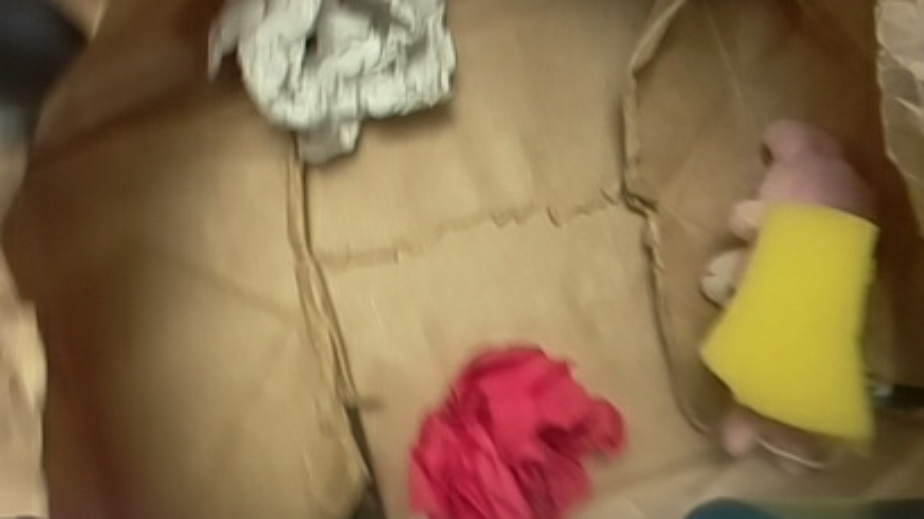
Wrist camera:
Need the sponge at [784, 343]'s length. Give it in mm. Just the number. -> 55
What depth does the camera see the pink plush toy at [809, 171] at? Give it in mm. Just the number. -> 229
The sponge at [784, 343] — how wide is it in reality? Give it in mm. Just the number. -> 32
